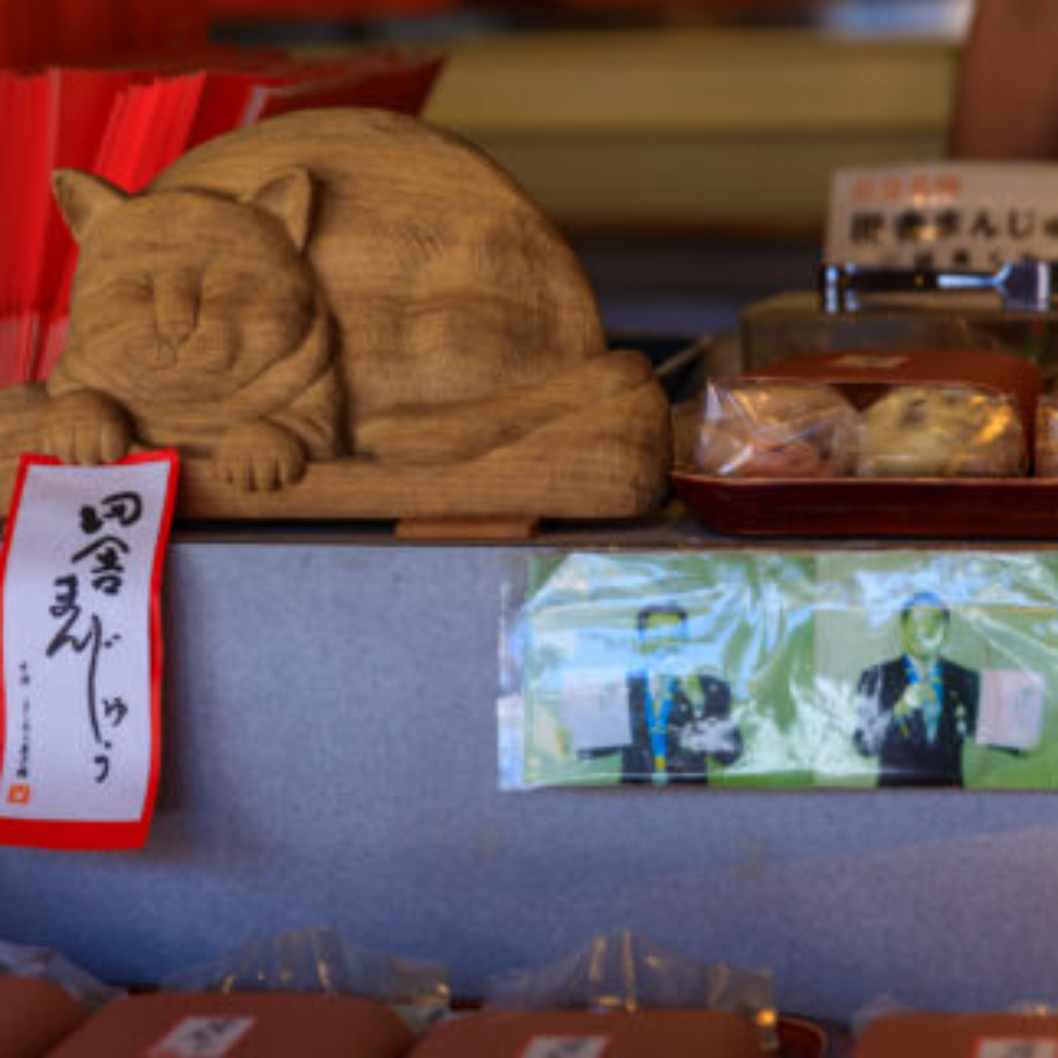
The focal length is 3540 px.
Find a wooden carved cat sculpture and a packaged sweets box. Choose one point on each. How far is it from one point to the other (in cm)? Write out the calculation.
Wooden carved cat sculpture: pixel (329, 342), depth ≈ 152.8 cm
Packaged sweets box: pixel (869, 417), depth ≈ 149.0 cm
Gap across the image ≈ 23.0 cm
Depth gap = 152.8 − 149.0 = 3.8 cm
Straight-line distance = √(gap across the image² + depth gap²) = √(23.0² + 3.8²) = 23.3 cm
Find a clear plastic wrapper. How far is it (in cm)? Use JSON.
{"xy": [797, 669], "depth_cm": 145.7}
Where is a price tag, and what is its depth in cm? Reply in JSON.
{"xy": [80, 653], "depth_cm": 151.5}
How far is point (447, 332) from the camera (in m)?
1.52
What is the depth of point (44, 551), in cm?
151.7
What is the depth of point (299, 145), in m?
1.56
